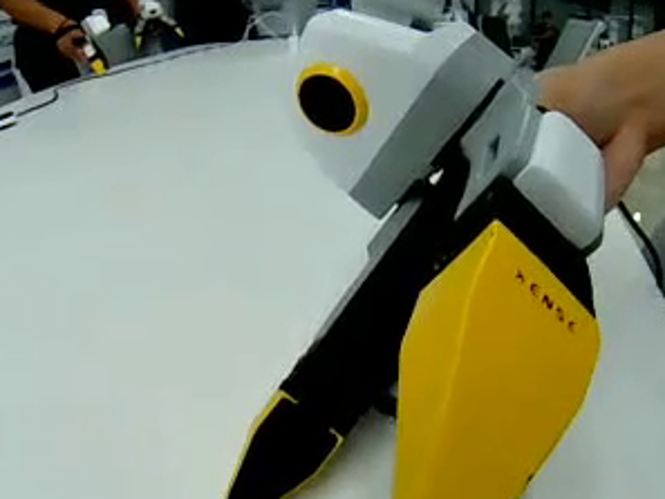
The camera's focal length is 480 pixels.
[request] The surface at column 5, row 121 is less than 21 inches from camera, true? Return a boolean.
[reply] false
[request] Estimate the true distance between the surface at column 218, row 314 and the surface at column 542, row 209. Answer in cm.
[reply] Around 17.9 centimetres.
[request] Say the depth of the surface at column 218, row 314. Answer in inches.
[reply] That's 9.0 inches.
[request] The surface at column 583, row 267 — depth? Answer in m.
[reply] About 0.078 metres.
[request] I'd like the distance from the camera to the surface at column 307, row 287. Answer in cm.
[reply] 25.2 centimetres from the camera.
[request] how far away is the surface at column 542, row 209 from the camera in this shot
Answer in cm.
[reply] I'd say 8.4 centimetres.
